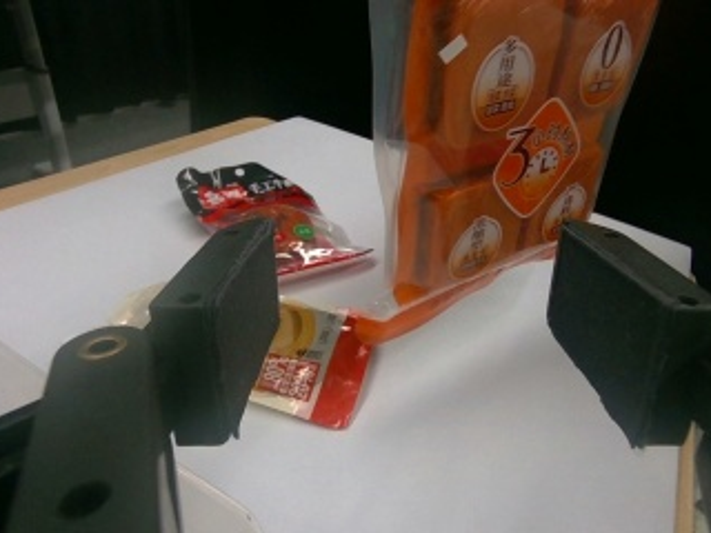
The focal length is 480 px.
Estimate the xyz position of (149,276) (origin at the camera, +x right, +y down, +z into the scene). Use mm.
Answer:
(-147, 7, 355)

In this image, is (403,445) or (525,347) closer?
(403,445)

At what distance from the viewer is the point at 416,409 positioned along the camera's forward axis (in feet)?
0.913

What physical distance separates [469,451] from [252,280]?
0.683 ft

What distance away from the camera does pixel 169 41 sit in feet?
7.904

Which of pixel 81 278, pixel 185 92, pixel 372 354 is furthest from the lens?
pixel 185 92

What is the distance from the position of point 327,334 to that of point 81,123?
2.394 m

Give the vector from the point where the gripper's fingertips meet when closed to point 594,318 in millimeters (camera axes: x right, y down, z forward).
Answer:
(24, 7, -30)

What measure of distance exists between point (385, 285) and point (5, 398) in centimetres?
24.0

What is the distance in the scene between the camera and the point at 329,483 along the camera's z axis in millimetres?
236

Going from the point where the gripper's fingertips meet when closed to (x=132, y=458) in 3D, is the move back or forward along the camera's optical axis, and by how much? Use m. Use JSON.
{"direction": "back", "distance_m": 0.056}

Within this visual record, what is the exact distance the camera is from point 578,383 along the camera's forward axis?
30.7cm

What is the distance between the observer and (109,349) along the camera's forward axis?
75 mm

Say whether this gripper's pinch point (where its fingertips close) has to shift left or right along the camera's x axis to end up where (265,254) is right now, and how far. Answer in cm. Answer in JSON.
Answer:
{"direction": "left", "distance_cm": 3.5}

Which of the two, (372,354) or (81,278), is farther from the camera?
(81,278)

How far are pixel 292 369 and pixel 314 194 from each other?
0.812 feet

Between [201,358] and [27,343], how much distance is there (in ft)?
0.894

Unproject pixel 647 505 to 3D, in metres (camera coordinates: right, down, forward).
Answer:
(0.152, 0.124, 0.239)

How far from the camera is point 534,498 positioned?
0.782 ft

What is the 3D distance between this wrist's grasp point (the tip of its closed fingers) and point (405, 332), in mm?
225

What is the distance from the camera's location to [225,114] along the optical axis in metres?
1.524

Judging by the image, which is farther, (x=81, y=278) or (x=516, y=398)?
(x=81, y=278)

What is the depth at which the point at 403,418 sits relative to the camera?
27.3 centimetres

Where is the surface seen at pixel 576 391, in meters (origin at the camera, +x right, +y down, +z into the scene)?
(0.142, 0.081, 0.300)

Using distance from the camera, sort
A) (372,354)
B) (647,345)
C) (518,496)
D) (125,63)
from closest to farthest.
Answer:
1. (647,345)
2. (518,496)
3. (372,354)
4. (125,63)

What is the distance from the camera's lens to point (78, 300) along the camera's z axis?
0.326 m

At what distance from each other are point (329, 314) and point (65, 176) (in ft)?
1.131
